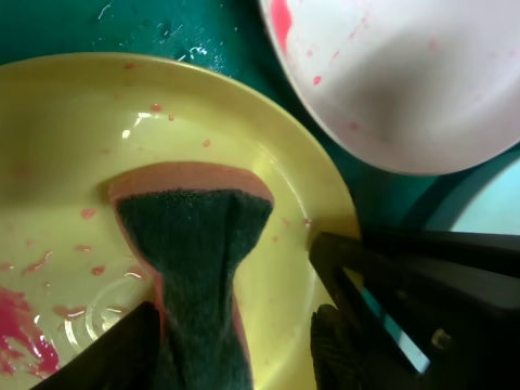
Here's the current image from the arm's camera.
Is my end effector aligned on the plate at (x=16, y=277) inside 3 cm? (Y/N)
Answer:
N
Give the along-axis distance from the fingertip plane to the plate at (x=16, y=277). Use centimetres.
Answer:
2.3 cm
